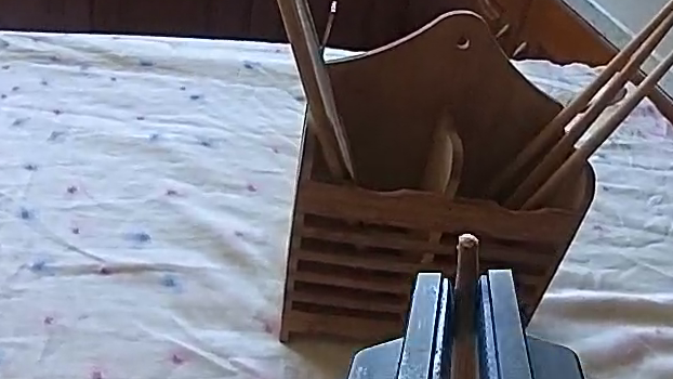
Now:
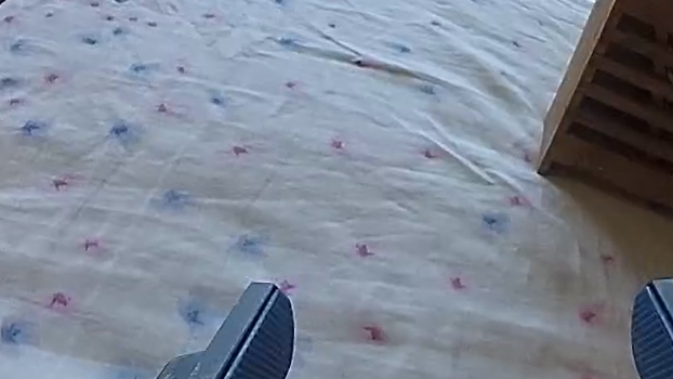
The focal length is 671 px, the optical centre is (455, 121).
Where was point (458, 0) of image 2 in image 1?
[191, 151]
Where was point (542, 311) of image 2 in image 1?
out of view
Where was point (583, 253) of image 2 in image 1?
out of view
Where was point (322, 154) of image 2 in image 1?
out of view
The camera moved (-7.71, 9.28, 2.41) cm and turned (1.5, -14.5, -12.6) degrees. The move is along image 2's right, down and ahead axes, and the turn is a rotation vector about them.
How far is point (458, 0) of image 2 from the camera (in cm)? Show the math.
In image 1: (191, 151)
Lens distortion: too large to triangulate
Estimated depth ~ 48.1 cm
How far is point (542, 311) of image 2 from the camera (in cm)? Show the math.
In image 1: out of view, so can't triangulate
Estimated depth ~ 26.4 cm
